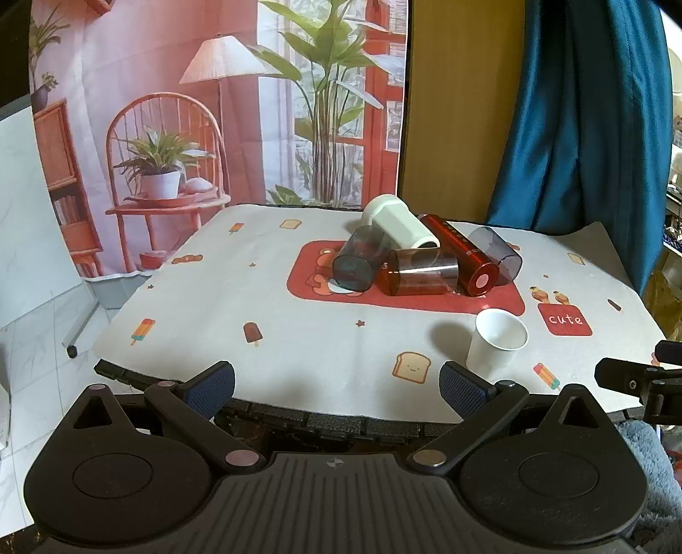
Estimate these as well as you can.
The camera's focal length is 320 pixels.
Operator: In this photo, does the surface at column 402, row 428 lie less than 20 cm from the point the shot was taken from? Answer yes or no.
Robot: no
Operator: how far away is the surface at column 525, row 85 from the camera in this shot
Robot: 46.6 cm
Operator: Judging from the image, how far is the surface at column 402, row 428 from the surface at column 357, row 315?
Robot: 17.5 cm
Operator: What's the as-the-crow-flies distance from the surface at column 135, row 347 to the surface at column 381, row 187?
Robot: 75.9 cm
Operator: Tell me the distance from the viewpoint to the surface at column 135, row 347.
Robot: 36.2 cm
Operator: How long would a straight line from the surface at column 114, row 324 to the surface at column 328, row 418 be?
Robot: 34.1 cm
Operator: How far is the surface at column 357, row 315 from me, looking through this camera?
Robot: 43.0 cm
